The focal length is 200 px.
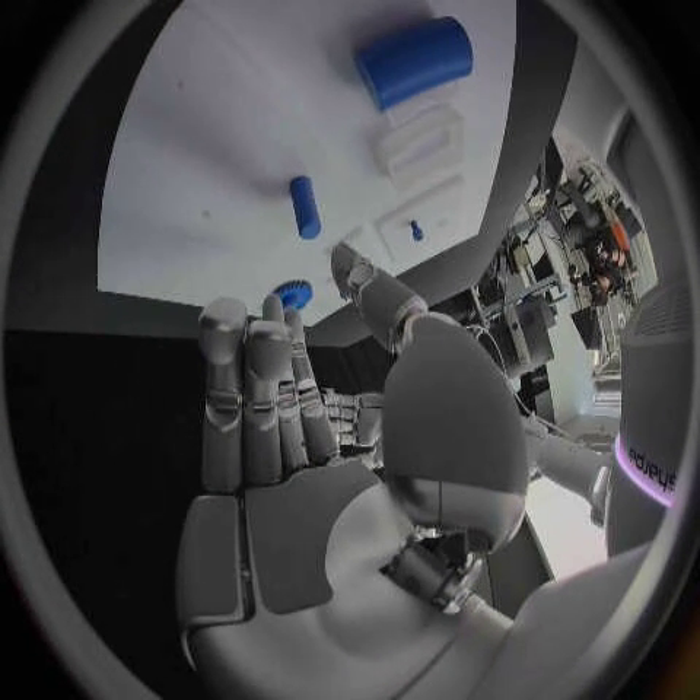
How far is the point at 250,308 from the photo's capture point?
0.282 meters

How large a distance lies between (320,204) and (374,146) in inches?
2.55

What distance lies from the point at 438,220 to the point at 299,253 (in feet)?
0.602

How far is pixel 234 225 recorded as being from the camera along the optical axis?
14.7 centimetres

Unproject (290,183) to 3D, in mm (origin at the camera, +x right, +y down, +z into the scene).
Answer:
(-42, -103, 128)

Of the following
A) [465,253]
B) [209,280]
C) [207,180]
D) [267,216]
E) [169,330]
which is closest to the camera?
[207,180]

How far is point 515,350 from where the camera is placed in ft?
3.349

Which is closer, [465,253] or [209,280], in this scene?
[209,280]

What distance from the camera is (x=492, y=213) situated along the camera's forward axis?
9.34 inches

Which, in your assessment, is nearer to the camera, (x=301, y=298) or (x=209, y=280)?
(x=209, y=280)

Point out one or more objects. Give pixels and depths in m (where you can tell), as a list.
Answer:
- peg (304, 204): 0.117 m
- cylinder (416, 61)
- white socket block (423, 146): 0.126 m

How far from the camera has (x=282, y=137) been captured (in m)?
0.099

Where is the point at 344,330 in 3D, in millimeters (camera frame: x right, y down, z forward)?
(0, -48, 618)

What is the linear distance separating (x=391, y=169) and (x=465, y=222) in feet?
0.581

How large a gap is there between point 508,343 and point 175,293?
158.0 centimetres

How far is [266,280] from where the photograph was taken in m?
0.240

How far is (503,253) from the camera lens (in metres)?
0.949

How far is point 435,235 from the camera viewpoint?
257 mm
